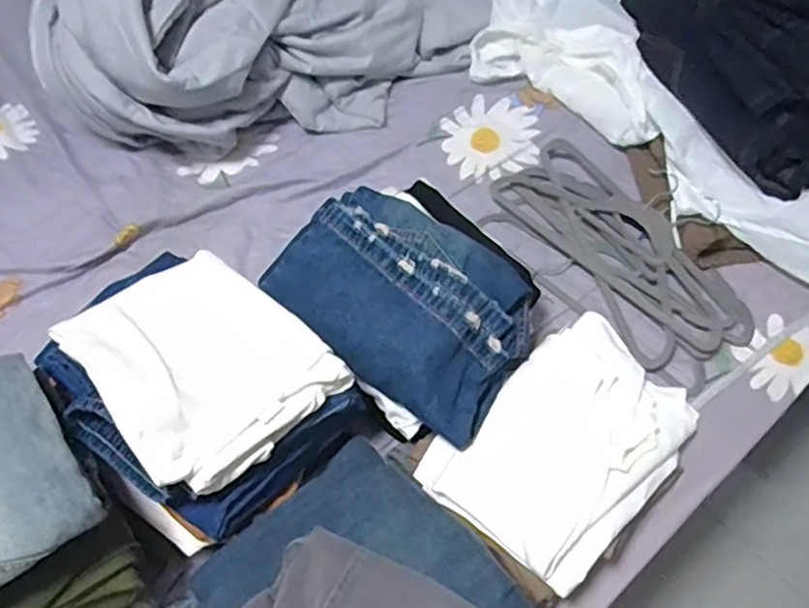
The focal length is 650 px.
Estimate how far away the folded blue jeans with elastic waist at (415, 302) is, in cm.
84.8
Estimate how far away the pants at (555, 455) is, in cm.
80.0
